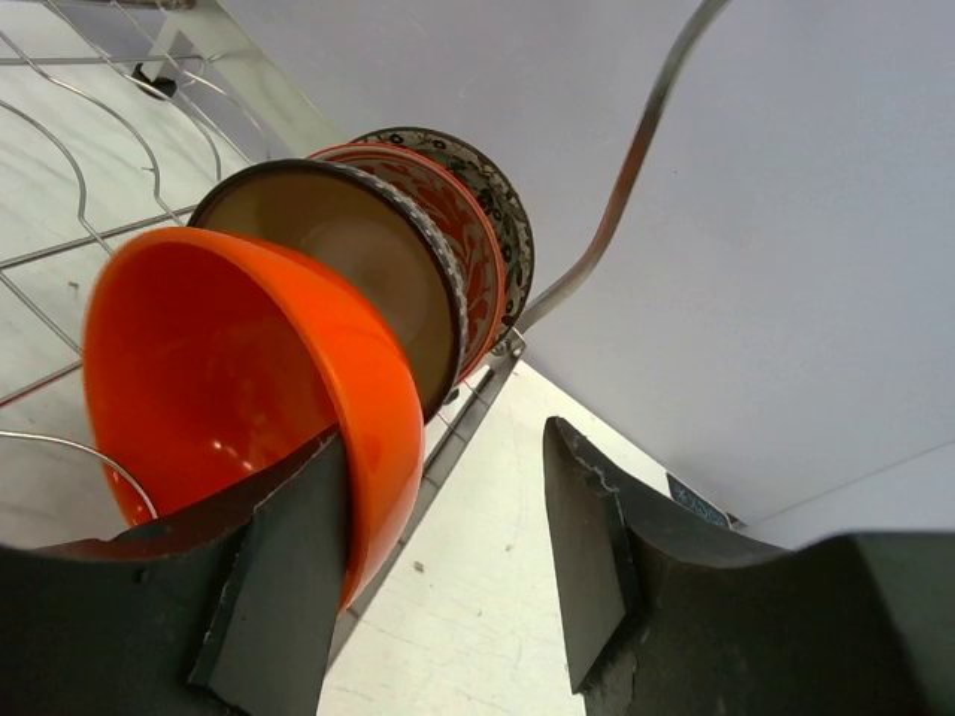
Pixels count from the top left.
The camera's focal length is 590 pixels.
When adding a border on one side to centre the orange bowl @ (230, 349), which side is left without a border, left or right? Answer: right
After spinning the image a full circle, would the orange bowl @ (230, 349) lie left or right of centre? Answer: left
Would the grey patterned bowl @ (333, 212) mostly fit inside a crop of the image's right half? Answer: no
Would the grey patterned bowl @ (333, 212) survive a crop that discards the left half of the image? Answer: no
